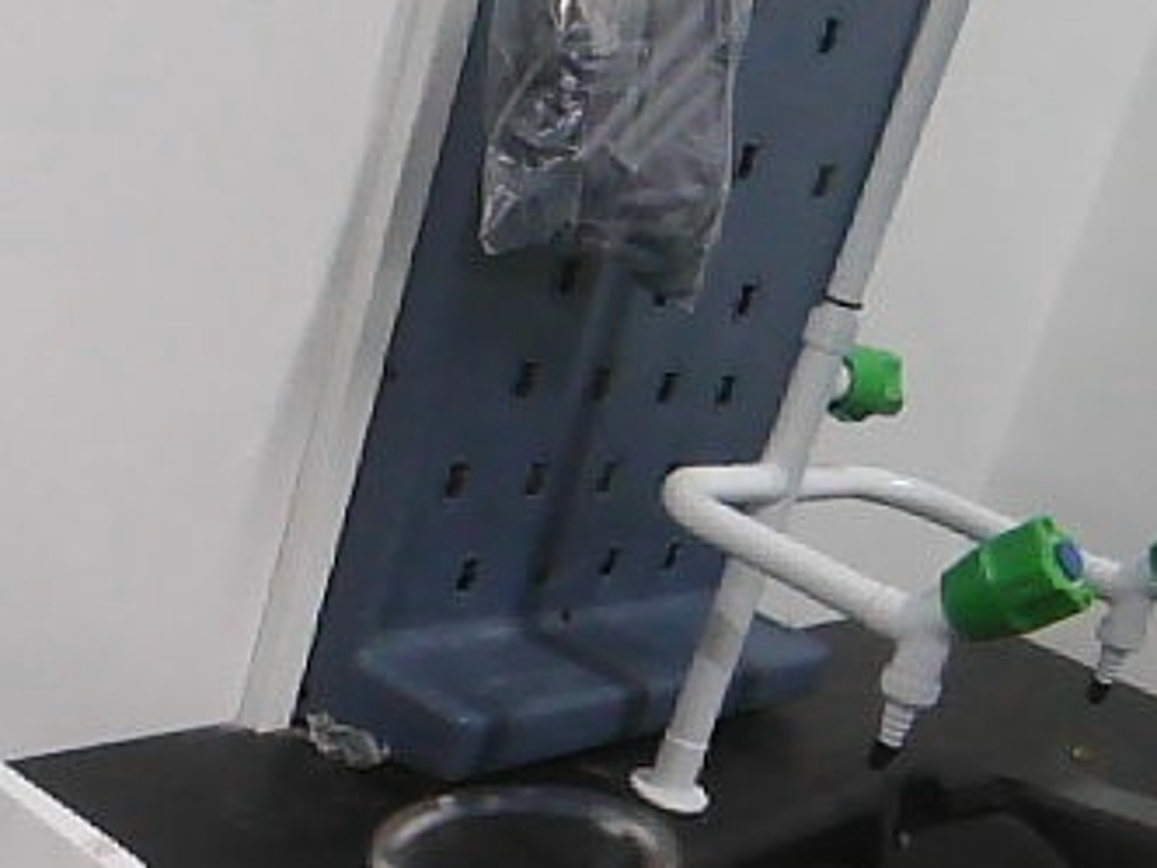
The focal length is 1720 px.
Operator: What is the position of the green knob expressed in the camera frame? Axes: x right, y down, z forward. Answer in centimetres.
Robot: (19.8, 0.7, 67.3)
